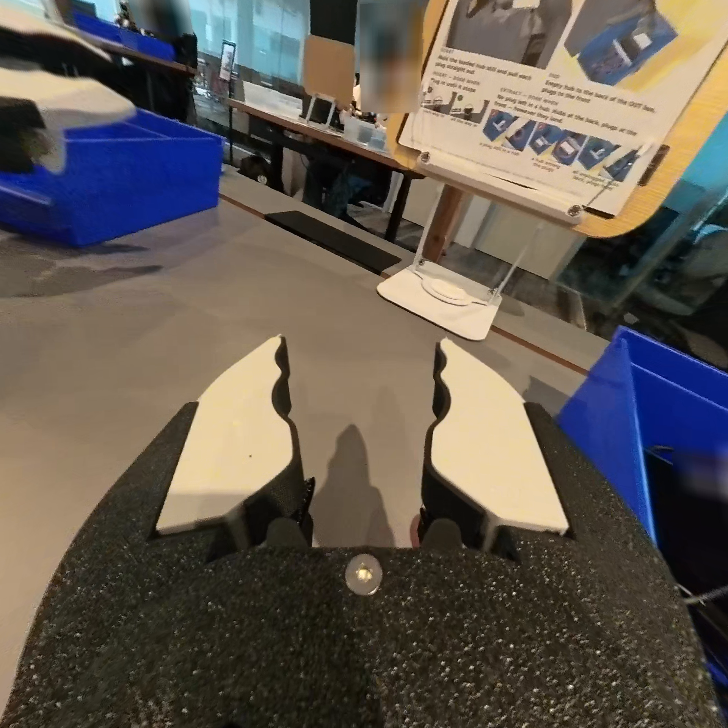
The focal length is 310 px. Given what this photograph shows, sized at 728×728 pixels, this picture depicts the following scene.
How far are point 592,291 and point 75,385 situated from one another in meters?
4.23

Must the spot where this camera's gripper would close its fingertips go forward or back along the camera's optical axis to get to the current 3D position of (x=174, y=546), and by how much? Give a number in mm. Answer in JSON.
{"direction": "back", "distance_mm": 87}

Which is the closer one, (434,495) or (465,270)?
(434,495)

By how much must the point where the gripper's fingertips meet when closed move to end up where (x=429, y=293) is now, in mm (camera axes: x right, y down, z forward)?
(100, -98, 327)

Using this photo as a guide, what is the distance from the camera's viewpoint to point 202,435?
0.257ft

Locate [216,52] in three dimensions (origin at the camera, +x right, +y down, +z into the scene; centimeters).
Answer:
(-193.2, -407.5, 399.6)

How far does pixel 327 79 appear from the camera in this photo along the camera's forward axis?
1.63m

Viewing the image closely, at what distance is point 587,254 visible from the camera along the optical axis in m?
3.22

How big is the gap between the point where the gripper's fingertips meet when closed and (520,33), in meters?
0.45

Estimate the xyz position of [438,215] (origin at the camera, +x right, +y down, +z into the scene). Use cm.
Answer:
(57.4, -114.6, 236.5)

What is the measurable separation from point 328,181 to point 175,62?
1.77 meters

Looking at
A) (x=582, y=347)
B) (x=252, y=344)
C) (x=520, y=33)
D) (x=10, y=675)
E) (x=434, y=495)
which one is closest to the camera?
(x=434, y=495)

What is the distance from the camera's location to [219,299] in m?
0.33

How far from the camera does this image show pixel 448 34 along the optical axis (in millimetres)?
366

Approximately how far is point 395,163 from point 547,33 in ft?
4.46

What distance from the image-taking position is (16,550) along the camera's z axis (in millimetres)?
139

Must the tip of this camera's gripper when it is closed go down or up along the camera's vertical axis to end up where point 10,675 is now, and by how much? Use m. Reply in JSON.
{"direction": "down", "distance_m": 0.126}

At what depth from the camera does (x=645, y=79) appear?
1.039 ft

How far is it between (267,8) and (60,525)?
218.72 inches

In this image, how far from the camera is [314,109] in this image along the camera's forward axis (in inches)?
70.95

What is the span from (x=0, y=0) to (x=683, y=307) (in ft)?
10.43

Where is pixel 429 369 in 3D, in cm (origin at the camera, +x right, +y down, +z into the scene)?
(7.0, 0.6, 33.0)

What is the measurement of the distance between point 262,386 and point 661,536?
10.86 inches

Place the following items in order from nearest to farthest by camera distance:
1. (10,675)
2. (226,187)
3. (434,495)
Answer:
(434,495) → (10,675) → (226,187)

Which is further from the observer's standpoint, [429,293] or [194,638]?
[429,293]

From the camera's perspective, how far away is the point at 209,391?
9.3cm

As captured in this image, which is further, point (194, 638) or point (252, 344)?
point (252, 344)
